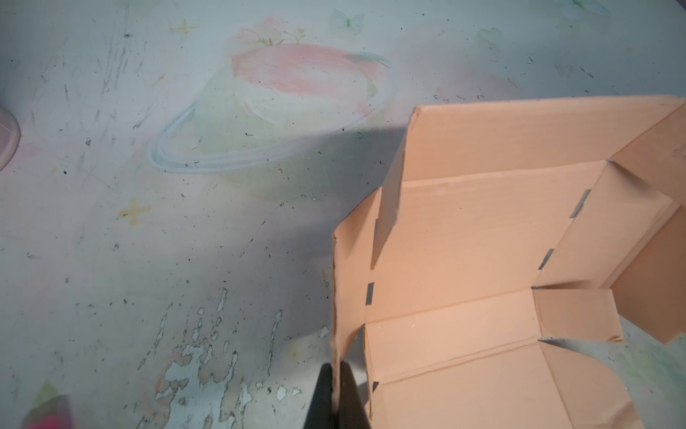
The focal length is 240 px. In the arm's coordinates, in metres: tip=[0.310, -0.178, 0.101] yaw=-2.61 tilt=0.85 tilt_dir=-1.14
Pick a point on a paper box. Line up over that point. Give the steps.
Paper box: pixel (527, 195)
Spot straight below the gripper: (321, 349)
Offset right in the picture ≈ 0.114 m
Offset up in the picture ≈ 0.080 m
Picture right, in the arm's axes = (cos(yaw), sin(yaw)) = (cos(-2.61), sin(-2.61)) = (-0.862, -0.507)
Picture up, in the arm's axes = (-sin(yaw), cos(yaw)) = (0.507, -0.862)
Move = offset right × picture right + offset up × picture up = 0.114 × (-0.862, -0.507) + 0.080 × (0.507, -0.862) = (-0.058, -0.127) m
Goal = tip + move = (0.310, -0.178) + (-0.058, -0.127) = (0.252, -0.305) m
Length of the move = √((-0.058)² + (-0.127)²) = 0.140 m
Lined up before the move (within 0.02 m)? 0.140 ≥ 0.02, so no
